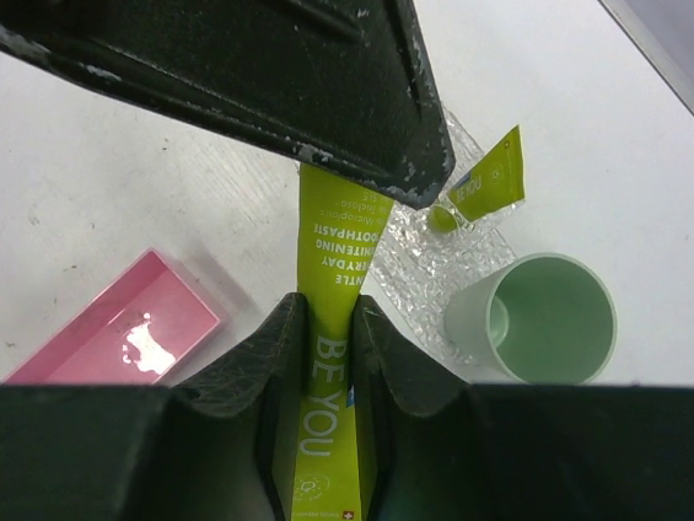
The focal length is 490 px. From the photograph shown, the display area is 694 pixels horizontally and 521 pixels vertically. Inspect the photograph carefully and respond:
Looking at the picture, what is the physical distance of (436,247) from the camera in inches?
17.25

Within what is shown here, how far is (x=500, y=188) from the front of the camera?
30.6 centimetres

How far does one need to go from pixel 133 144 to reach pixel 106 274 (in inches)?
4.60

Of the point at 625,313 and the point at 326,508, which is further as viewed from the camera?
the point at 625,313

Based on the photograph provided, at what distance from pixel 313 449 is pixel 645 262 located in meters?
0.44

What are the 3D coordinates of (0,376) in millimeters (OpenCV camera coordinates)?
(-284, 95, 389)

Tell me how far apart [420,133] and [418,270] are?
1.137ft

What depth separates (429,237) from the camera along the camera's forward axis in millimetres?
438

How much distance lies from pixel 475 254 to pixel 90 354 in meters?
0.34

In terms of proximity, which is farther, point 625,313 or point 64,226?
point 625,313

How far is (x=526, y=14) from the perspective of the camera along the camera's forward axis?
475 millimetres

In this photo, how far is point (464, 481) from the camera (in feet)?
0.11

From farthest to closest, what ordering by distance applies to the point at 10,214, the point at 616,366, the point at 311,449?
the point at 616,366 > the point at 10,214 > the point at 311,449

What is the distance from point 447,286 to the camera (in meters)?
0.44

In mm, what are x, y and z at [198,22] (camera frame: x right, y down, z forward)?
(-24, -38, 75)

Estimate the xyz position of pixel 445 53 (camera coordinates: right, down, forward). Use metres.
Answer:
(0.095, -0.200, 0.461)

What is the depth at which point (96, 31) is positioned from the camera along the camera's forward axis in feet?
0.23

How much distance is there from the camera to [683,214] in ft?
1.54

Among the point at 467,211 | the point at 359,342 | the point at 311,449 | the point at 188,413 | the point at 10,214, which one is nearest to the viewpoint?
the point at 188,413

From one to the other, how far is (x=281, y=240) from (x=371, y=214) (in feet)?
1.01

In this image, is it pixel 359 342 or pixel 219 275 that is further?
pixel 219 275

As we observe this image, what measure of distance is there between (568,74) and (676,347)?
0.916ft

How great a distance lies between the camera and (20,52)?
0.07 metres
